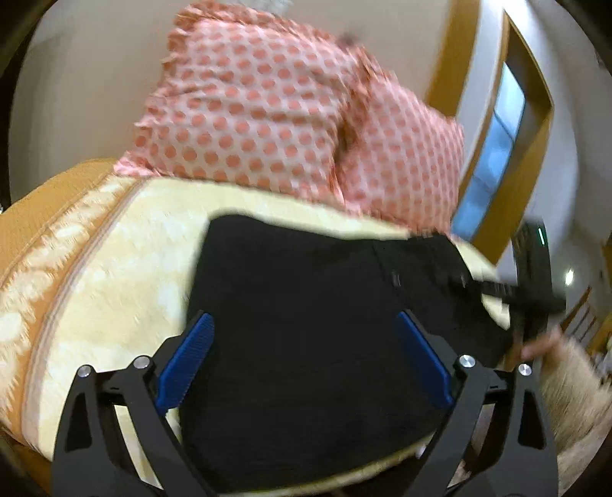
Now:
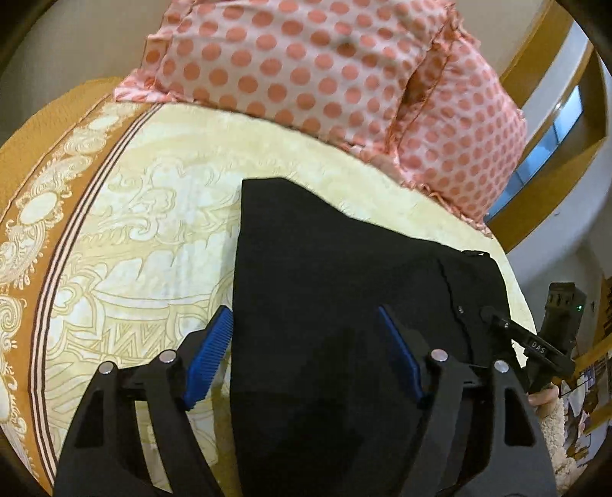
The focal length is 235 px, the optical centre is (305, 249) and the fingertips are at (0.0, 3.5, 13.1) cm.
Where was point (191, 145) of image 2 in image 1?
[172, 200]
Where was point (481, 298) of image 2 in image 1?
[429, 265]
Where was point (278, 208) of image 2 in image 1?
[236, 236]
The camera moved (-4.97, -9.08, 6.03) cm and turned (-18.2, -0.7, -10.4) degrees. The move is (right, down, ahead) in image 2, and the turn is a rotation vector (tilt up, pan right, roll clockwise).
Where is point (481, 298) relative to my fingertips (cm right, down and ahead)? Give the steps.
Match in image 1: (429, 265)
Lens distortion: too large to triangulate
Depth ~ 21.7 cm
Right of the camera ~ 20.9 cm
Down from the camera ~ 5.8 cm
Offset = (right, down, depth) - fingertips = (20.9, 5.8, 21.7) - (0.0, 3.5, 13.1) = (20.9, 2.3, 8.6) cm
Between the fingers? no
